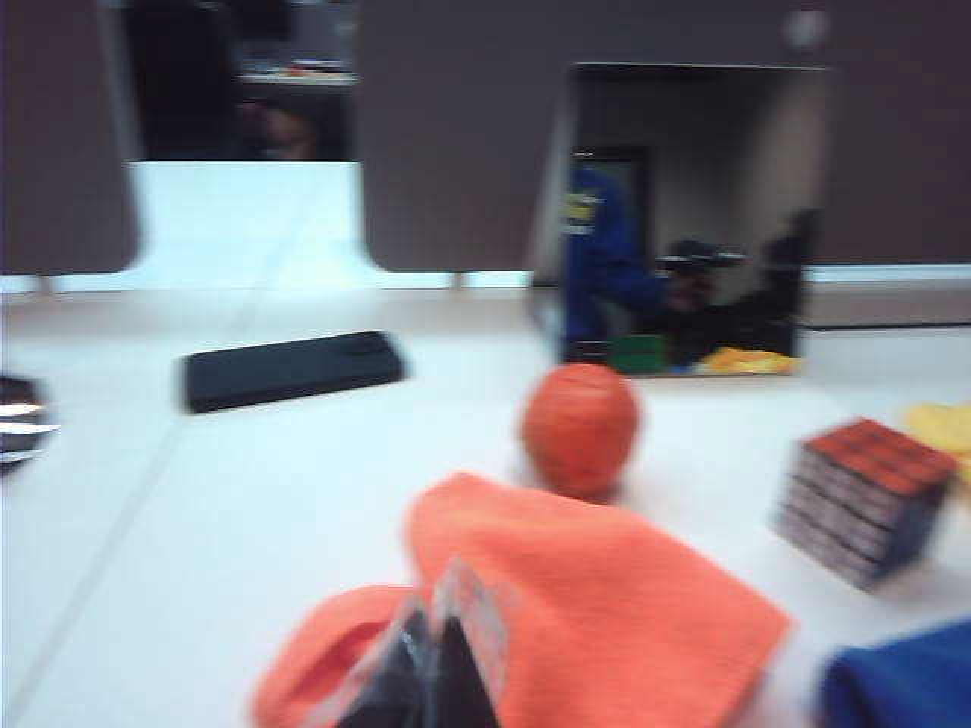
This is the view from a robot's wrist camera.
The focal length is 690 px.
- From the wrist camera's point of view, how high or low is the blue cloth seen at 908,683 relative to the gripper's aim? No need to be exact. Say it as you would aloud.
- Down fifteen centimetres
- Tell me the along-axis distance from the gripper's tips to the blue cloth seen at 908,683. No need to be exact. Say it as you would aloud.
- Ten centimetres
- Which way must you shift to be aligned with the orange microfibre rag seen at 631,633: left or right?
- Right
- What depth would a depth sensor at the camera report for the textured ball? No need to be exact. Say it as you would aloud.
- Thirty-seven centimetres
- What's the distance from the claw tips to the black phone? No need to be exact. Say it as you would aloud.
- Forty-five centimetres
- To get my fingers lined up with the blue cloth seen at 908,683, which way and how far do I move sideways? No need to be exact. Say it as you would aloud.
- Right sixteen centimetres
